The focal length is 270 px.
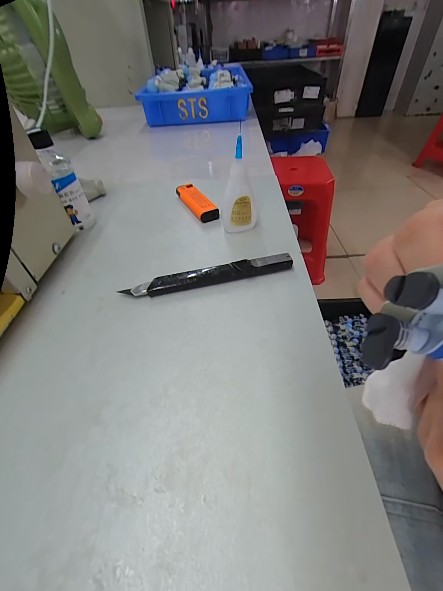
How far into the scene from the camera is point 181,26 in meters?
1.13

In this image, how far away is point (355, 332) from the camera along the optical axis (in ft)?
3.27

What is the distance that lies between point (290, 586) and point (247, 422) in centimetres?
6.2

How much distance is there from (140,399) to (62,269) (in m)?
0.16

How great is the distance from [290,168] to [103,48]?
0.73 m

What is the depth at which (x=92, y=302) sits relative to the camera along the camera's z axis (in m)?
0.22

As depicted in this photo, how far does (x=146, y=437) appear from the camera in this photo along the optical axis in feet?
0.48

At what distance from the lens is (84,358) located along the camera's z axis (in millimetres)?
182

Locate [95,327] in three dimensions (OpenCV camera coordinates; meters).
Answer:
(-0.094, 0.024, 0.202)

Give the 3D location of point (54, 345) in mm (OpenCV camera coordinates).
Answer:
(-118, 35, 191)

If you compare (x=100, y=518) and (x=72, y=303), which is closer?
(x=100, y=518)

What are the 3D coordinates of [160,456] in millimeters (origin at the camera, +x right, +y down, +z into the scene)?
(-31, 83, 138)

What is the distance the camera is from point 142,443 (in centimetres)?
14.3

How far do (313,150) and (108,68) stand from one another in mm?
1091

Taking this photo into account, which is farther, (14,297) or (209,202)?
(209,202)

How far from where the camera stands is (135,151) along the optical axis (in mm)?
594

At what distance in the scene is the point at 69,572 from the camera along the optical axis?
11.0cm

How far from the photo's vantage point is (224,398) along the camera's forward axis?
6.25 inches

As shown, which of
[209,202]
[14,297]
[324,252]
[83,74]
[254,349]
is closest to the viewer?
[254,349]

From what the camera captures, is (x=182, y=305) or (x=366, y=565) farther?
(x=182, y=305)

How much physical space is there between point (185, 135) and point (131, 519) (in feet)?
2.12

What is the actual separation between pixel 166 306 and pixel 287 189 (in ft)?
3.11

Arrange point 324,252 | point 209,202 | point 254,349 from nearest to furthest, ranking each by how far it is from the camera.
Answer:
1. point 254,349
2. point 209,202
3. point 324,252
